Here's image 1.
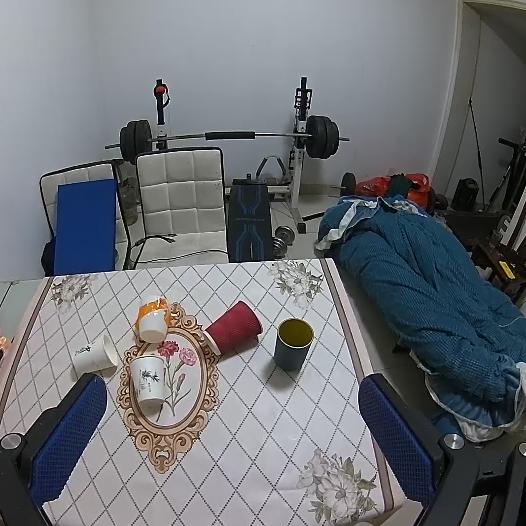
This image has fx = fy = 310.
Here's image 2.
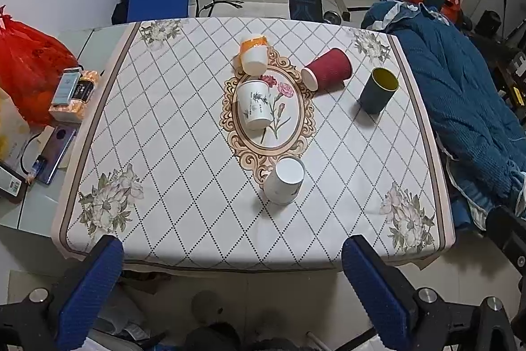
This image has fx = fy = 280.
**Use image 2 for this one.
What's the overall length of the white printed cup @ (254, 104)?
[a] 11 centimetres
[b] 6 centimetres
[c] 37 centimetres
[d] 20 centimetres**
a

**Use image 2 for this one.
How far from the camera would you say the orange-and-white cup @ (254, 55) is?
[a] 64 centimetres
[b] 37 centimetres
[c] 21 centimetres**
a

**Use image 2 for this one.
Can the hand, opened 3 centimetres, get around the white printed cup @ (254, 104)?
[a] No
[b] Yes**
a

